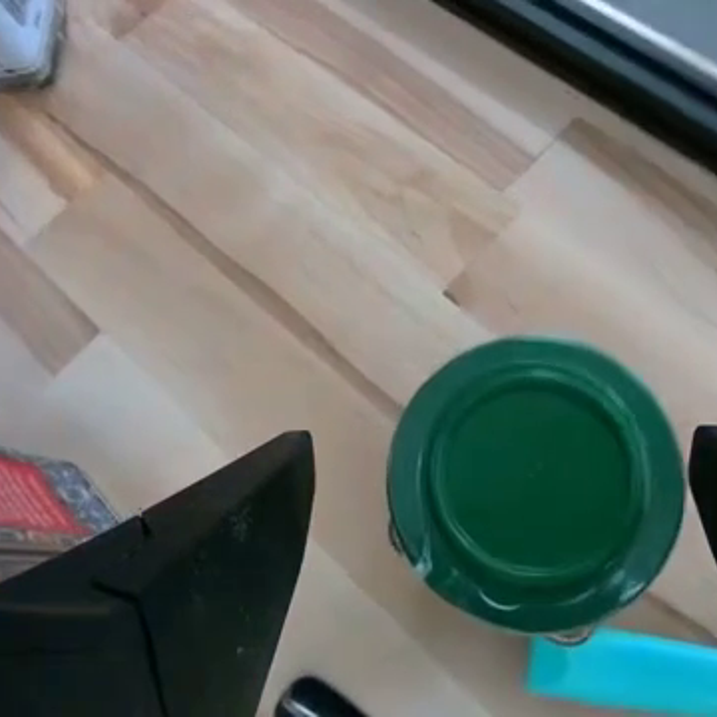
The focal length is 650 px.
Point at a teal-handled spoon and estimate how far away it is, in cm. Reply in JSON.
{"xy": [650, 668], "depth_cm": 17.1}
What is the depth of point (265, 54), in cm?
26.6
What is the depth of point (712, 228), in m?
0.226
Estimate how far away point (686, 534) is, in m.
0.193
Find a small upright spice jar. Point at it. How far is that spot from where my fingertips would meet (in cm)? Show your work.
Where the fingertips would meet: pixel (520, 466), depth: about 10.9 cm
Small upright spice jar: pixel (534, 475), depth: about 9.6 cm
Forward = object depth - fingertip depth = 9.6 - 10.9 = -1.3 cm
Right of the fingertips: about 0.1 cm
Down from the fingertips: about -0.1 cm
Straight-line distance = sqrt(forward^2 + right^2 + down^2) = sqrt((-1.3)^2 + 0.1^2 + (-0.1)^2) = 1.3 cm
